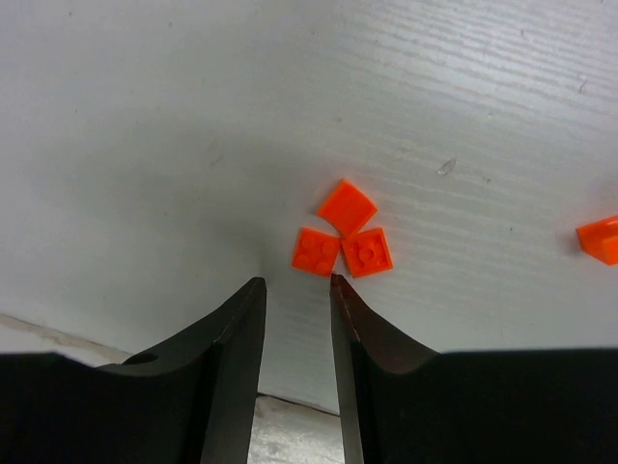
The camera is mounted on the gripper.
**Question:** Judge whether the spot at pixel (368, 103) lies more than 3 inches away from the camera.
Options: No | Yes
**Answer:** Yes

**Question:** Would you say the spot at pixel (379, 279) is behind the spot at pixel (365, 427), depth-wise, from the camera's view?
Options: Yes | No
**Answer:** Yes

**Question:** How far is the spot at pixel (367, 317) from where the picture was taken?
Options: 3.9 inches | 2.0 inches
**Answer:** 3.9 inches

